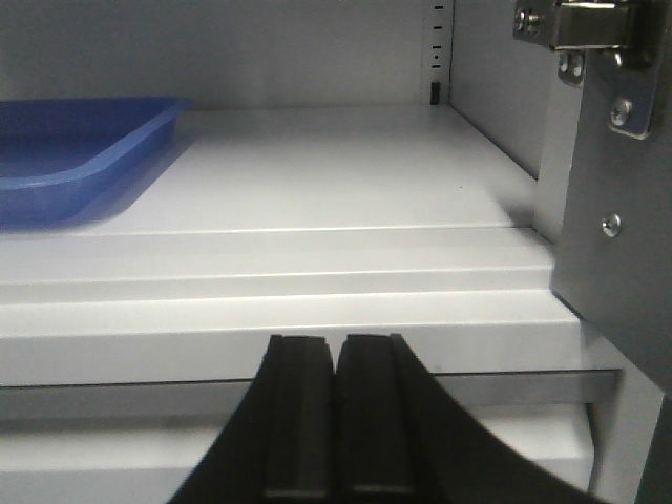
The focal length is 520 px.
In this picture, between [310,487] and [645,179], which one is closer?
[310,487]

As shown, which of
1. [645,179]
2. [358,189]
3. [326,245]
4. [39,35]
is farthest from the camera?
[39,35]

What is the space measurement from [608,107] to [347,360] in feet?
0.44

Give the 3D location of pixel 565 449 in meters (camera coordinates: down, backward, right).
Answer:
(0.095, -0.230, 0.101)

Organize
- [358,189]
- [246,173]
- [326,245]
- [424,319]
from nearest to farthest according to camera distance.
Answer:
1. [424,319]
2. [326,245]
3. [358,189]
4. [246,173]

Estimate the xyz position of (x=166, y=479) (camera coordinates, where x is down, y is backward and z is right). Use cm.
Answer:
(10.9, -23.1, -7.5)

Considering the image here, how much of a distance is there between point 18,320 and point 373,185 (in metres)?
0.21

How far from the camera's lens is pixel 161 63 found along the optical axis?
0.58 meters

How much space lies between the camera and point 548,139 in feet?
0.82

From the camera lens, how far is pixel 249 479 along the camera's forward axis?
2.79 inches

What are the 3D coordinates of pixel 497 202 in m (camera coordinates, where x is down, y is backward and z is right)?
(-0.018, -0.303, 0.094)

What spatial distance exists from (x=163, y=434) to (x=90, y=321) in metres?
0.06

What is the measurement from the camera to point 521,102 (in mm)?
368

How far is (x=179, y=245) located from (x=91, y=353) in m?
0.07

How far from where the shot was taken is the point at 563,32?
0.566 ft

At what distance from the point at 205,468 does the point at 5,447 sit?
210 mm

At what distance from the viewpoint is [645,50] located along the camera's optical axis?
0.16m

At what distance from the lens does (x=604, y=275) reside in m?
0.18

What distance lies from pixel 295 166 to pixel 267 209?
9.0 cm

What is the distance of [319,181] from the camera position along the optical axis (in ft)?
1.16

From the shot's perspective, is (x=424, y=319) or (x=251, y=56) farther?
(x=251, y=56)

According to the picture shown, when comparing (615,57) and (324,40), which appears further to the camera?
(324,40)

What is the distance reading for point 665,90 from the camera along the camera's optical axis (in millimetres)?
151
